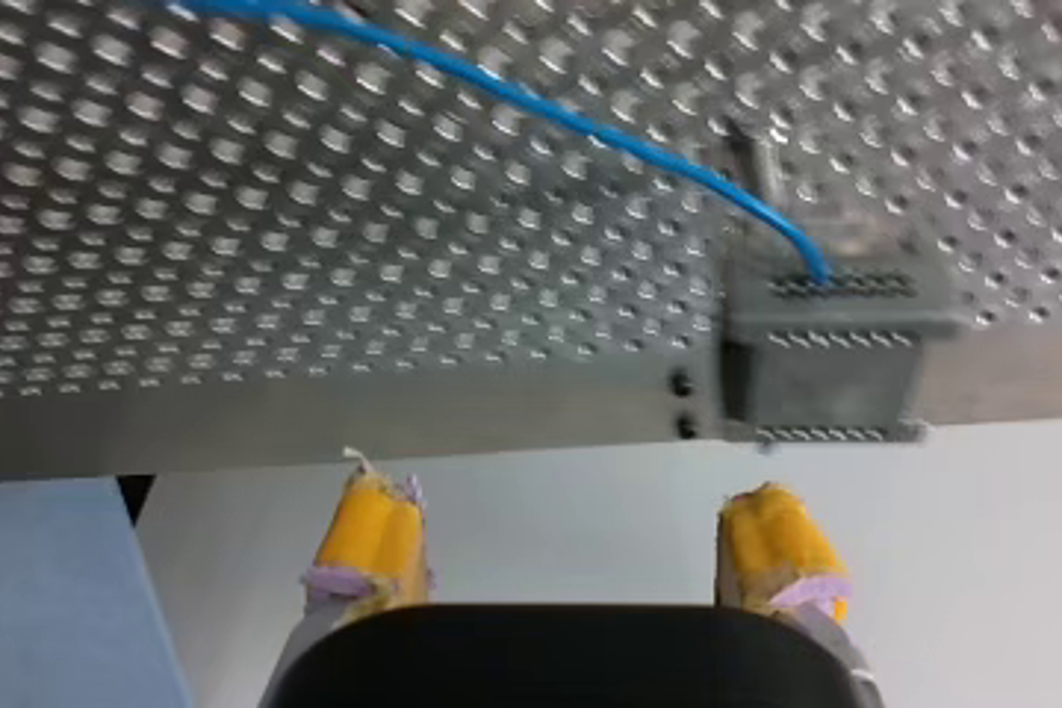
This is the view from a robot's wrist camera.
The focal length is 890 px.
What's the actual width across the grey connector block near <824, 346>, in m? It's about 0.039 meters across.
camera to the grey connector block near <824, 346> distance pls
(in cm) Looks like 18.0 centimeters.
